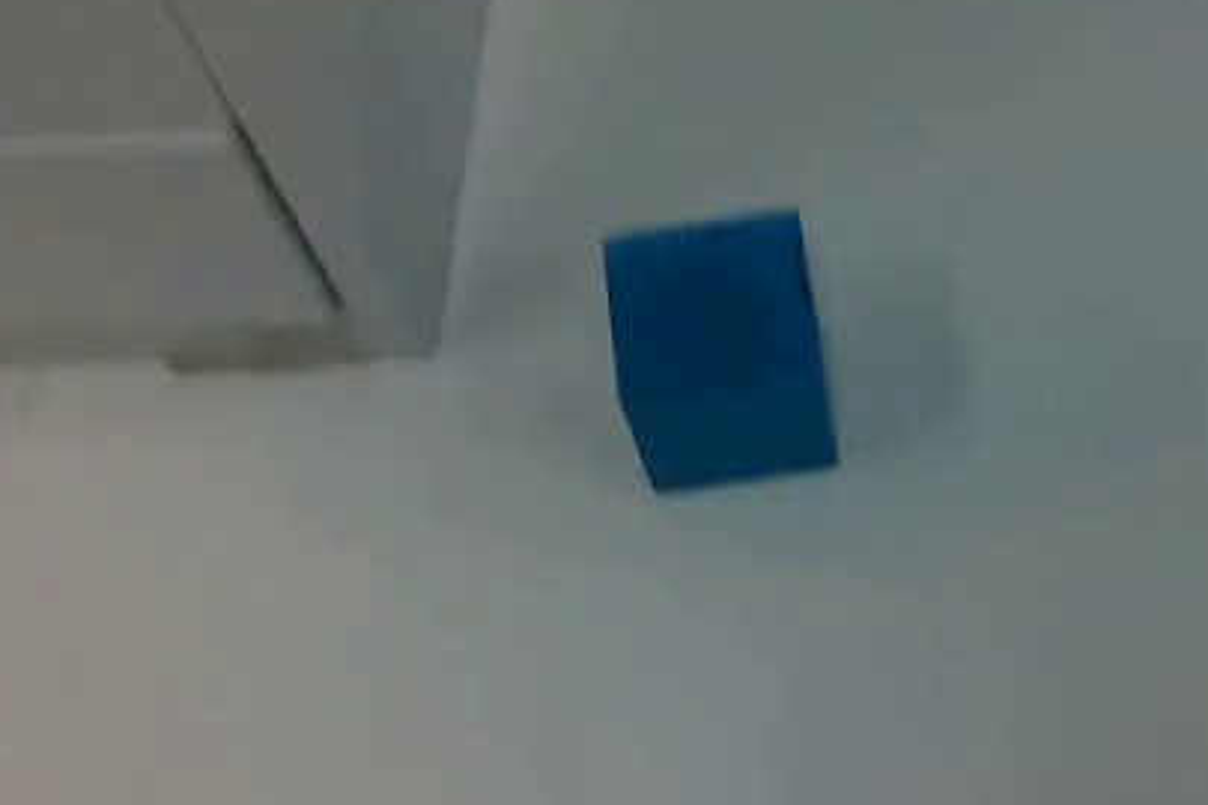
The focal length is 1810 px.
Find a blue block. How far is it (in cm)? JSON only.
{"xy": [714, 311], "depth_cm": 43.5}
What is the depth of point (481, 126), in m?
0.528
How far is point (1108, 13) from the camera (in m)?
0.532
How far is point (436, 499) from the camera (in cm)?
47.3
